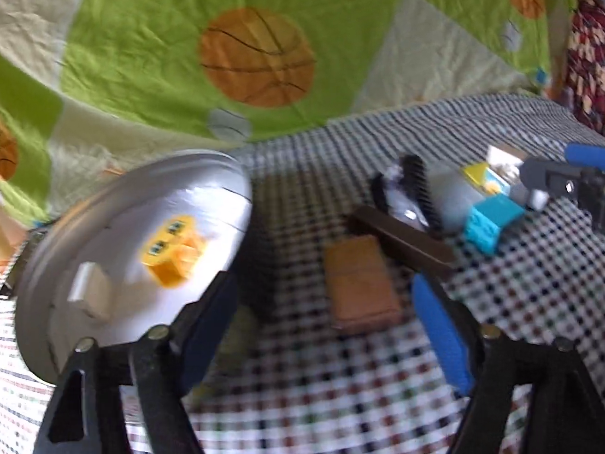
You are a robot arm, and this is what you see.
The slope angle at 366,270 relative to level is 3°.
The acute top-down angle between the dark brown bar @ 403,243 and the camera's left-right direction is 50°.
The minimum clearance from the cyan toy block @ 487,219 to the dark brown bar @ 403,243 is 34 mm.
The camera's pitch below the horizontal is 40°.
